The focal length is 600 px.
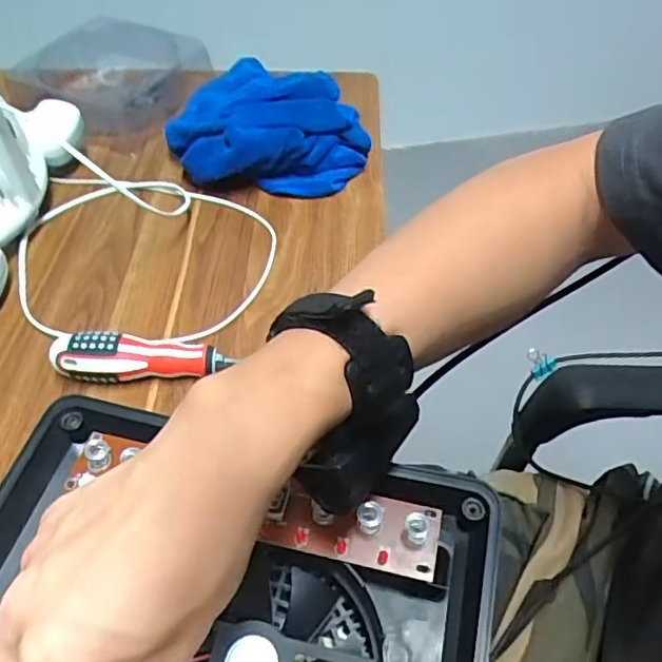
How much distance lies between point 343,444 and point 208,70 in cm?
63.6

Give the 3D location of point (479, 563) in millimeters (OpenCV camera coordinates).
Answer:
(81, 127, 330)

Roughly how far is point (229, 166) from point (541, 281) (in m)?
0.361

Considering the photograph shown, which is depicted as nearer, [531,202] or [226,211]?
[531,202]

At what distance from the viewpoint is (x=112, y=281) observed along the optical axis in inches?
20.99

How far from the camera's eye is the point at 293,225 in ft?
1.880

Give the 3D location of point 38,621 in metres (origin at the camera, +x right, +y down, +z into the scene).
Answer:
(-0.101, 0.100, 0.208)

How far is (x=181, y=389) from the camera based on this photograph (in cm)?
45.1

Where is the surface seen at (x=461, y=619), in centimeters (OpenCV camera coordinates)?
(7.0, 15.4, 32.3)

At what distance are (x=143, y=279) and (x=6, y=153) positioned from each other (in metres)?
0.151

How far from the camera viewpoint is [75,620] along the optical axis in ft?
0.680

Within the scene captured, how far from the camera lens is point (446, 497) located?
1.111 feet

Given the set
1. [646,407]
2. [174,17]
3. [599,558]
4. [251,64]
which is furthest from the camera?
[174,17]

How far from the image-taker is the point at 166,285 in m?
0.516

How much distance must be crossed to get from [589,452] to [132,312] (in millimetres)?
452

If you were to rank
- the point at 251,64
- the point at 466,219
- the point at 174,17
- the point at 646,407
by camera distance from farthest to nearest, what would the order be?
the point at 174,17, the point at 251,64, the point at 646,407, the point at 466,219

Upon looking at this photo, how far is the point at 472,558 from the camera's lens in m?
0.330

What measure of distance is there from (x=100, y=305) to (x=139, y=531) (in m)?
0.331

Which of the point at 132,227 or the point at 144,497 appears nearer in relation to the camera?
the point at 144,497

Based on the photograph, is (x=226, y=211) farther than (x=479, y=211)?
Yes

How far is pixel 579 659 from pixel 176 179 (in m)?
0.562

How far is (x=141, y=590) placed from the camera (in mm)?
210

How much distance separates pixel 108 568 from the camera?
0.703 ft
